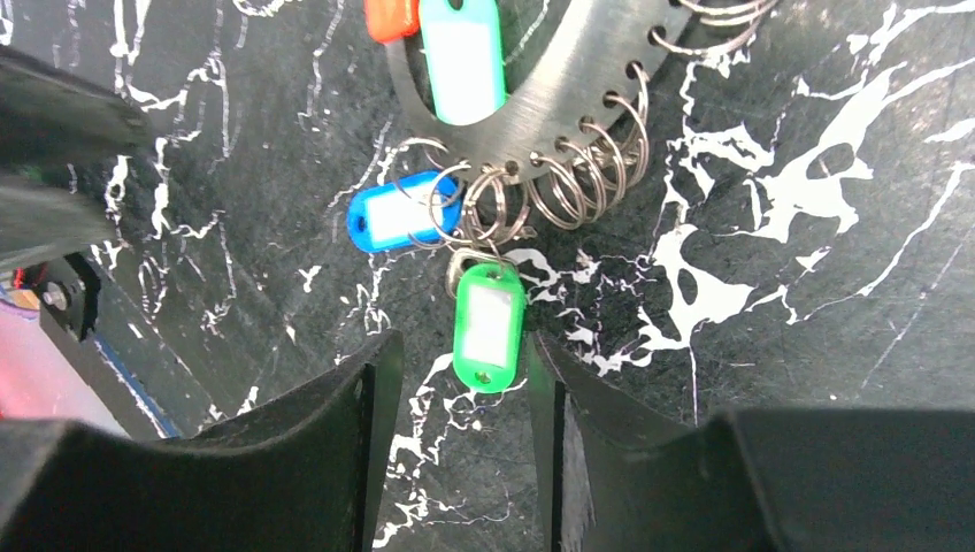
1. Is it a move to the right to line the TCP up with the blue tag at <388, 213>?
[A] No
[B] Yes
A
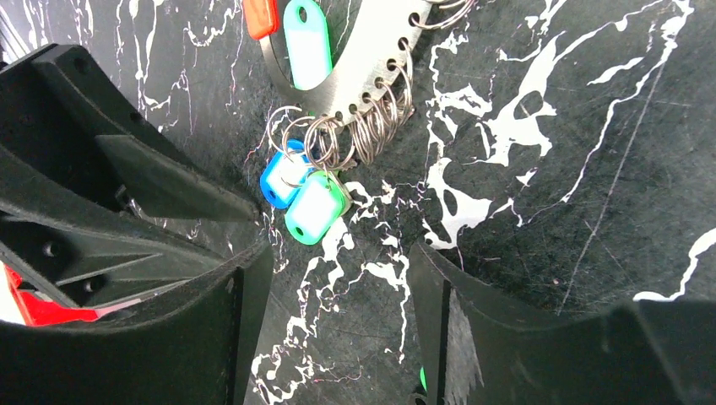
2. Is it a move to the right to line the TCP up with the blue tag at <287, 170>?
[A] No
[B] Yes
A
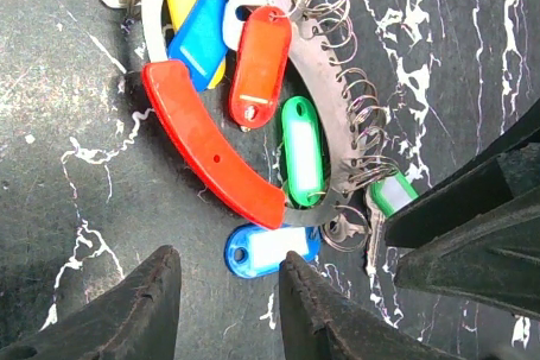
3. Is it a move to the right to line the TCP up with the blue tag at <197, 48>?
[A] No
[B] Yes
A
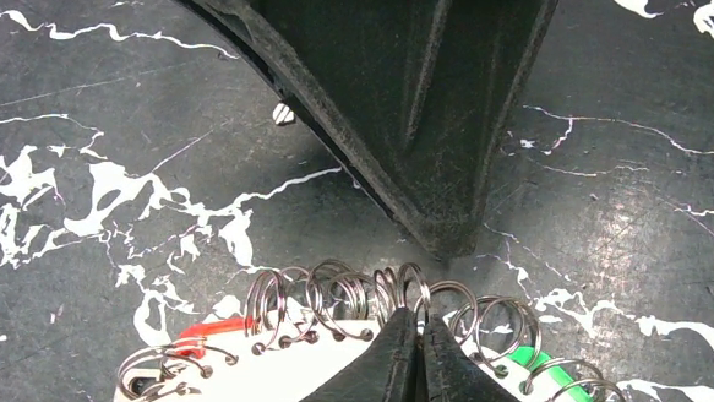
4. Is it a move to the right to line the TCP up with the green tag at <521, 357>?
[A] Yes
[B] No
A
